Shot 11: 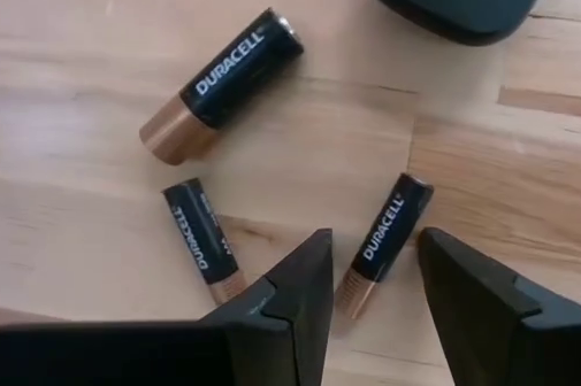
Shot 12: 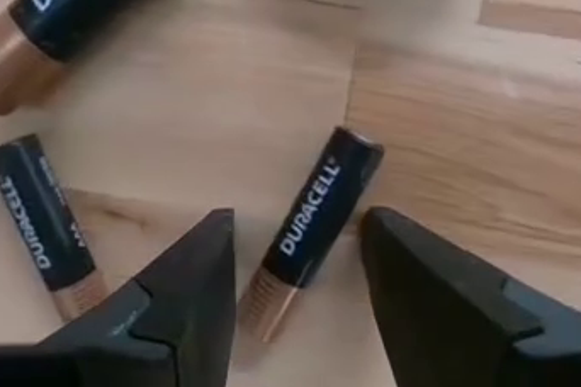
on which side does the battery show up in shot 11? left
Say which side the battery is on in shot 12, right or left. left
